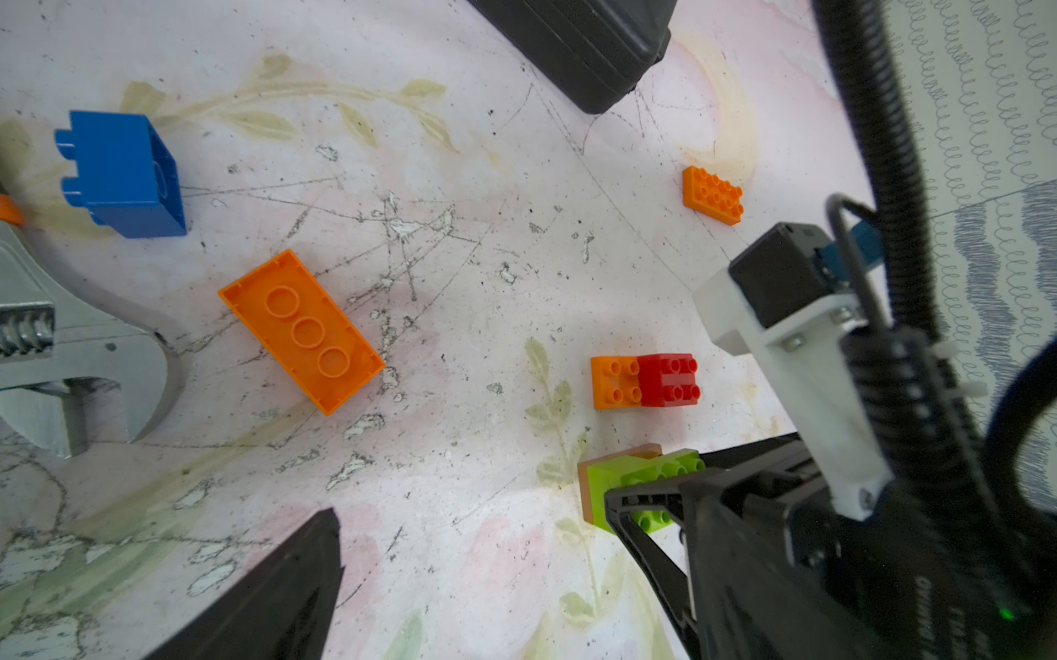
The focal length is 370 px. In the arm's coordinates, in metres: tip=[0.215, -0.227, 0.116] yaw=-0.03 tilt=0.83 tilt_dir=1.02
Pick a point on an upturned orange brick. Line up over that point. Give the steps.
Upturned orange brick: at (302, 332)
Spot straight below the gripper: (422, 475)
Error right in the picture ≈ -0.058 m
Error up in the picture ≈ 0.060 m
Picture right, in the arm's axes = (cos(yaw), sin(yaw)) = (cos(-0.03), sin(-0.03)) = (1.000, -0.030)
Picture up, in the arm's axes = (-sin(yaw), cos(yaw)) = (0.030, 1.000)
Move = error right · picture right + error up · picture up = -0.058 · (1.000, -0.030) + 0.060 · (0.030, 1.000) = (-0.056, 0.062) m
New position = tip + move = (0.215, -0.227) + (-0.056, 0.062) = (0.159, -0.165) m
Length of the move = √((-0.056)² + 0.062²) = 0.084 m
Lined up before the move (within 0.02 m)? 0.084 ≥ 0.02, so no
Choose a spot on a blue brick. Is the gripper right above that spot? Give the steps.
Blue brick: at (122, 177)
Spot straight below the gripper: (422, 475)
Error right in the picture ≈ -0.115 m
Error up in the picture ≈ 0.102 m
Picture right, in the arm's axes = (cos(yaw), sin(yaw)) = (cos(-0.03), sin(-0.03)) = (1.000, -0.030)
Picture up, in the arm's axes = (-sin(yaw), cos(yaw)) = (0.030, 1.000)
Move = error right · picture right + error up · picture up = -0.115 · (1.000, -0.030) + 0.102 · (0.030, 1.000) = (-0.112, 0.105) m
New position = tip + move = (0.215, -0.227) + (-0.112, 0.105) = (0.103, -0.122) m
Length of the move = √((-0.112)² + 0.105²) = 0.154 m
Lined up (within 0.02 m)? 0.154 ≥ 0.02, so no
